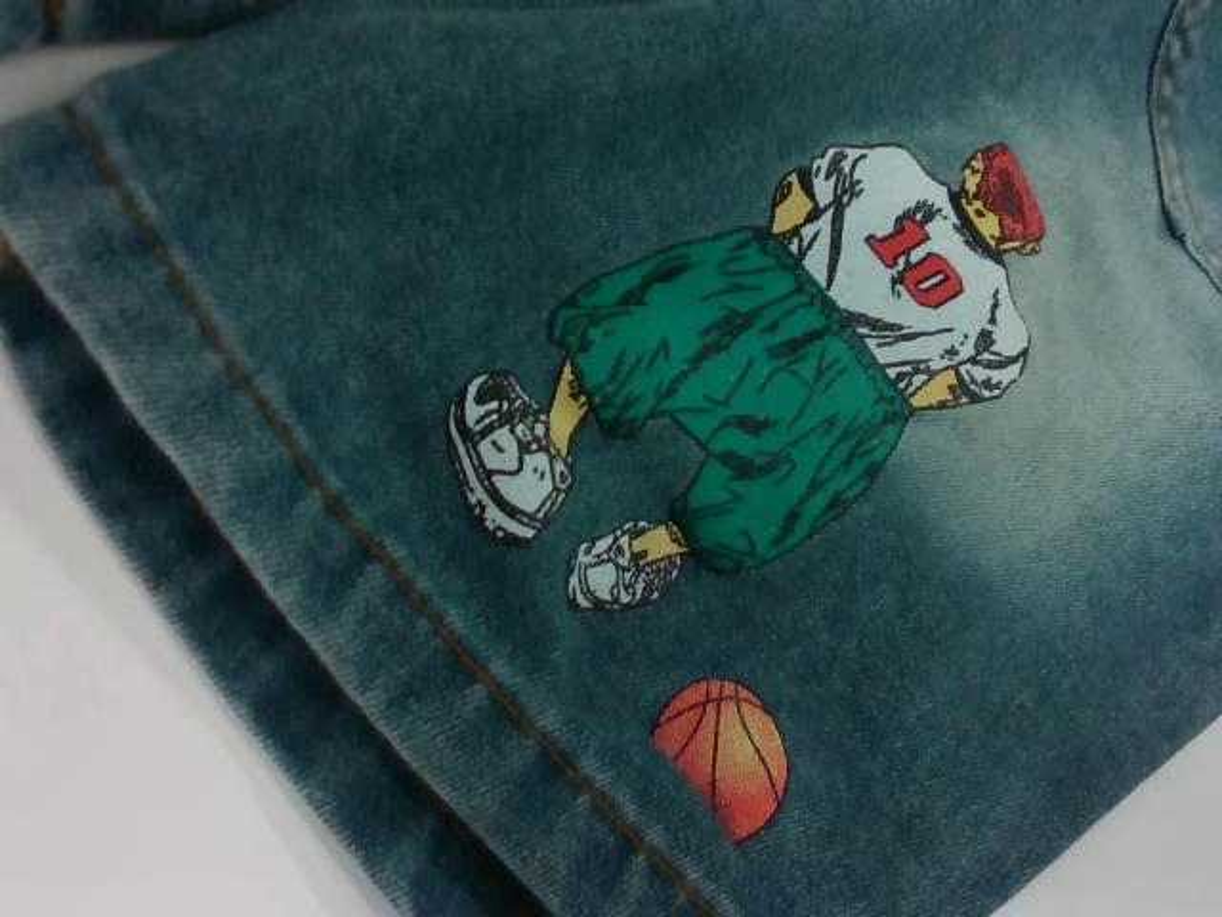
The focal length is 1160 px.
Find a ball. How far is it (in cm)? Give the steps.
Location: (718, 757)
Edge pixels: (683, 693), (778, 809)
Size in the image = sqrt((778 - 683)**2 + (809 - 693)**2) = 150 px
Real size ~ 2.7 cm
Depth = focal length * real size / size in the image = 1160 * 2.7 / 150 = 20.9 cm
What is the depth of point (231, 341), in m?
0.168
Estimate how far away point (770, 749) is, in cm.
20.5
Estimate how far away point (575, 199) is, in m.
0.202
